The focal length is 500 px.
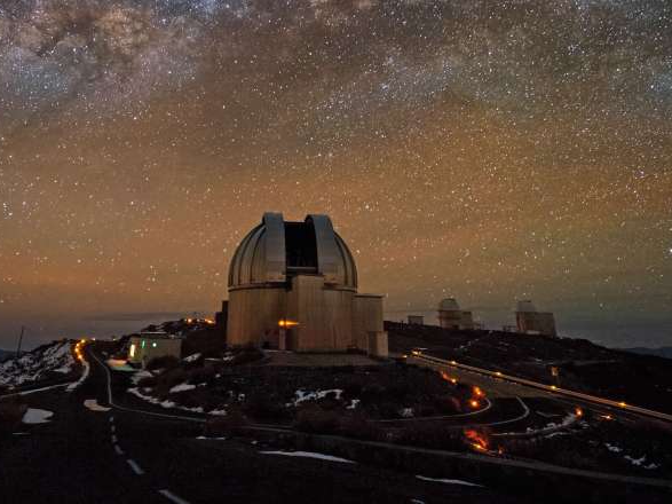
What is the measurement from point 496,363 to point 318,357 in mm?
21953

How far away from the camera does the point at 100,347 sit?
63629 mm

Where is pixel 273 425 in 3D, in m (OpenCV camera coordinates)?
(-2.12, 5.80, 16.53)

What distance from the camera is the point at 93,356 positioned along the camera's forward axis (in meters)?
51.0

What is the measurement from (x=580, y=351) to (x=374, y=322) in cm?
3874

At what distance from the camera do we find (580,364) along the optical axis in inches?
2080

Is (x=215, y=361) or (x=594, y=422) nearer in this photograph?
(x=594, y=422)

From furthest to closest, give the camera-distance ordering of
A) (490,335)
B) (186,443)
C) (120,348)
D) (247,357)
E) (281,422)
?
(490,335)
(120,348)
(247,357)
(281,422)
(186,443)

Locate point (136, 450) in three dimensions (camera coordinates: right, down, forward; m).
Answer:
(-4.12, 4.11, 10.02)

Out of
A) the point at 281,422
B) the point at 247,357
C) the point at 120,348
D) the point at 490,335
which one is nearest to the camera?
the point at 281,422

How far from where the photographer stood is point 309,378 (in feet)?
86.0

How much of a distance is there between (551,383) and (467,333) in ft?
107

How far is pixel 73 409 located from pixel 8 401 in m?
2.50

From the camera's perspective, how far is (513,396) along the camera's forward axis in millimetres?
28553

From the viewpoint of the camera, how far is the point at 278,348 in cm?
3528

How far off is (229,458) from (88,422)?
9.58 meters

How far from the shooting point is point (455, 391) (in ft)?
86.4

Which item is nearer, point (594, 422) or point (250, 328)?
point (594, 422)

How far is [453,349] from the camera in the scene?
53198mm

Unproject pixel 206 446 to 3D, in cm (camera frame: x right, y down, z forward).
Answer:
(-281, 422, 1064)

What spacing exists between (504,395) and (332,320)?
1171 centimetres

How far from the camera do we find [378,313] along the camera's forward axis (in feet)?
134

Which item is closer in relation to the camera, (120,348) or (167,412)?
(167,412)
